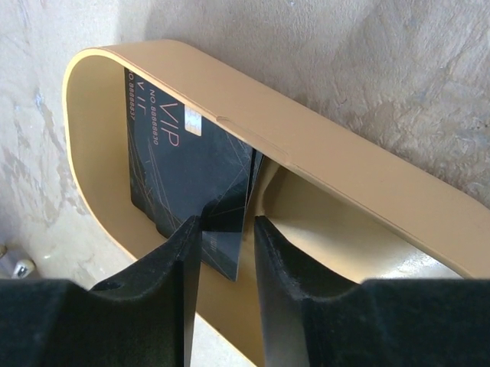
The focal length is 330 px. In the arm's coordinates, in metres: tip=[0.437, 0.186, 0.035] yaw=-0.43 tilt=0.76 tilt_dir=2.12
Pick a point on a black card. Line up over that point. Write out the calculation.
Black card: at (194, 166)
Where the gripper would land: (227, 222)
Error right in the image ~ -0.013 m
Error up in the image ~ 0.027 m
Image right, in the arm's axes = (cos(yaw), sin(yaw)) = (cos(-0.43), sin(-0.43)) = (0.909, -0.417)
Image up, in the arm's axes = (-sin(yaw), cos(yaw)) = (0.417, 0.909)
Move = error right * image right + error up * image up = -0.013 * (0.909, -0.417) + 0.027 * (0.417, 0.909) = (-0.001, 0.030) m
Goal = tip + move = (0.437, 0.186) + (-0.001, 0.030) = (0.436, 0.216) m
Distance to move = sqrt((-0.001)**2 + 0.030**2) = 0.030 m
Lined up to begin with (within 0.02 m)? 0.030 >= 0.02, so no
